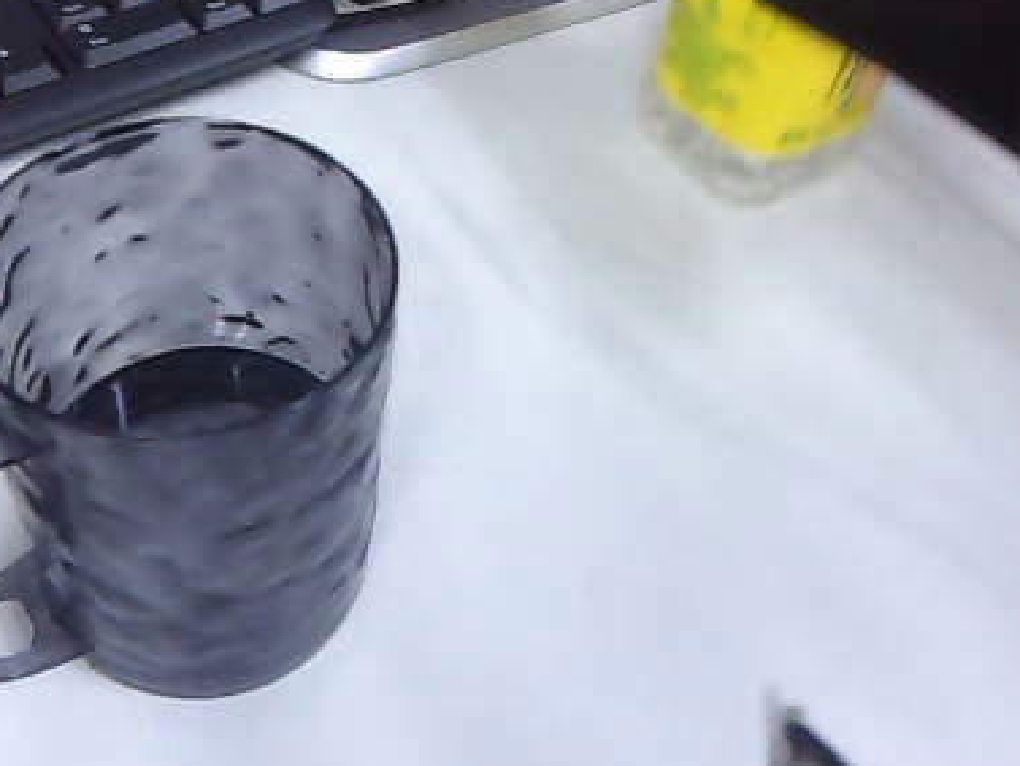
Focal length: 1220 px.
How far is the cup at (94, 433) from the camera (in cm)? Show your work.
True size ≈ 11.1 cm
Opposite edges: (76, 653), (120, 125)
Apparent size = √((120 − 76)² + (653 − 125)²) = 530 px
Depth = focal length × true size / apparent size = 1220 × 11.1 / 530 = 25.6 cm
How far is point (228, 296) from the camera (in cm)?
26.7
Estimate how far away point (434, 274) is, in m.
0.35
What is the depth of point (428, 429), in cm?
31.0
